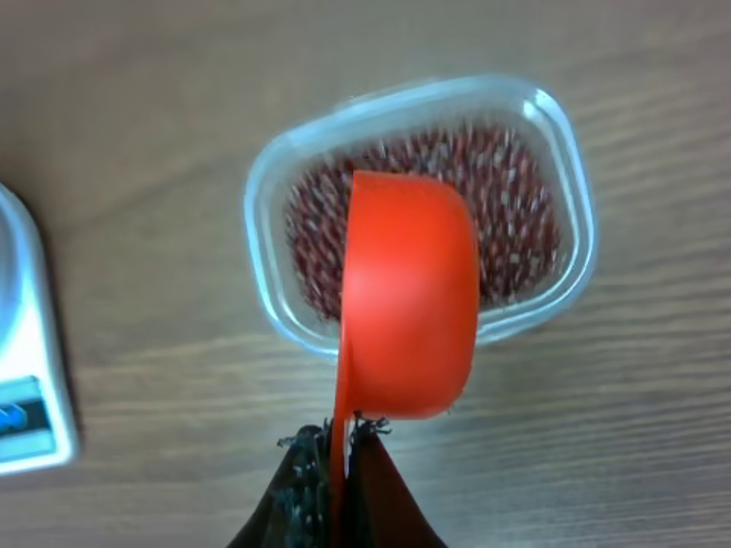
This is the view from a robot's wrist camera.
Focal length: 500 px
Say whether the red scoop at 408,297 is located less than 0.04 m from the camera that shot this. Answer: no
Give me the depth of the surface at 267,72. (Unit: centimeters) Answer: 32.0 cm
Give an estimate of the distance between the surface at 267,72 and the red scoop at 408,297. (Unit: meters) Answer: 0.278 m
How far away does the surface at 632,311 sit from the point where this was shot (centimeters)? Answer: 27.6 cm
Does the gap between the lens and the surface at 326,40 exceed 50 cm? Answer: no
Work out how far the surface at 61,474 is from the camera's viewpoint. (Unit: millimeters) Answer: 340 mm
